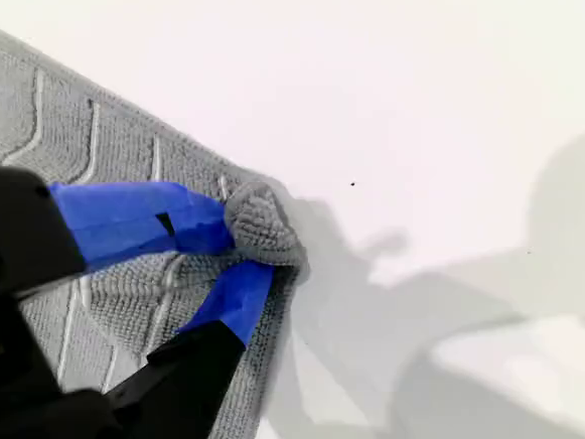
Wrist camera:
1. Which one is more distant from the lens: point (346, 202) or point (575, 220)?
point (346, 202)
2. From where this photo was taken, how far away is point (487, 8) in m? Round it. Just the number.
0.10
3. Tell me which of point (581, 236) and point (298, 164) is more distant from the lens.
point (298, 164)
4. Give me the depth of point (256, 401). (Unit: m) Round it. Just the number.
0.17
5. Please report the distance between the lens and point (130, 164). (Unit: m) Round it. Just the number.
0.16
